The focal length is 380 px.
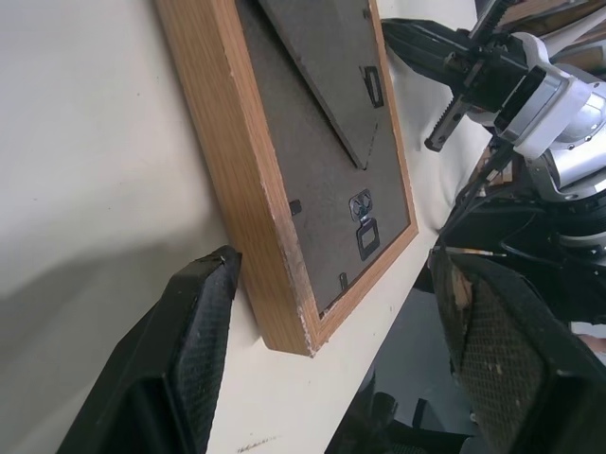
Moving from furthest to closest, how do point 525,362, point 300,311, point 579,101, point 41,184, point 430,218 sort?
point 430,218 > point 579,101 > point 300,311 > point 41,184 > point 525,362

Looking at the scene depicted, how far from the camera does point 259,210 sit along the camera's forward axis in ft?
0.376

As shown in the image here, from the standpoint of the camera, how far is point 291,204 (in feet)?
0.401

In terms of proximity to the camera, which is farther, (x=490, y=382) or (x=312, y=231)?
(x=312, y=231)

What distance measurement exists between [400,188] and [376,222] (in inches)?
1.53

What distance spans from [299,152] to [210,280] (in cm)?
6.2

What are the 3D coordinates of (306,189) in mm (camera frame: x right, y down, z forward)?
(1, -13, 131)

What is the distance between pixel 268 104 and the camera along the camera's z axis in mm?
116

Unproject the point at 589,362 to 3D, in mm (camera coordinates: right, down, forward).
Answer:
(44, 21, 58)

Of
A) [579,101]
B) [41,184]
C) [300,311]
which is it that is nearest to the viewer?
[41,184]

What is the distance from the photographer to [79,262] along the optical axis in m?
0.093

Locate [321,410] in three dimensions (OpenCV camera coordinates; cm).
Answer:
(0.8, 8.5, 17.3)

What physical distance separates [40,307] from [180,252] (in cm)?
3.9

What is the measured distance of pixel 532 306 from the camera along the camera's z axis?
0.069m

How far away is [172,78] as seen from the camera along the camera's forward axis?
117mm

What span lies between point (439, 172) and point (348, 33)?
0.216 m

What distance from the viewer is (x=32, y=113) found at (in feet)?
0.283

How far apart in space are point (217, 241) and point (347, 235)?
5.5 centimetres

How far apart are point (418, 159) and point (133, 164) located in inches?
9.49

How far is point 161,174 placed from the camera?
11.2 centimetres

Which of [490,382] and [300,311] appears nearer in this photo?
[490,382]

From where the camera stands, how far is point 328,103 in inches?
5.60

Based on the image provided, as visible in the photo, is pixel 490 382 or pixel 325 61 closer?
pixel 490 382
